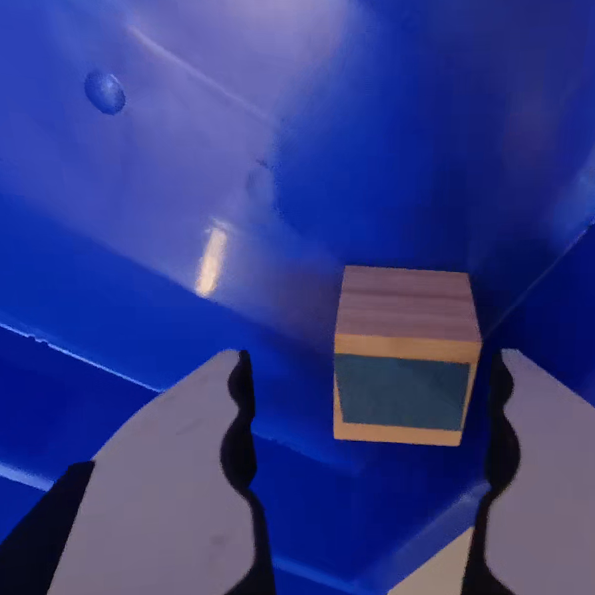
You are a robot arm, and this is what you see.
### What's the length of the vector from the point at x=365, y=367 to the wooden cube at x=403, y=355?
About 0.4 inches

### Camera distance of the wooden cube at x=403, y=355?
About 5.5 inches

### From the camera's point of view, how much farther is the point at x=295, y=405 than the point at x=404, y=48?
About 2.5 inches

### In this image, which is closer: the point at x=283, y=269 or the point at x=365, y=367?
The point at x=365, y=367

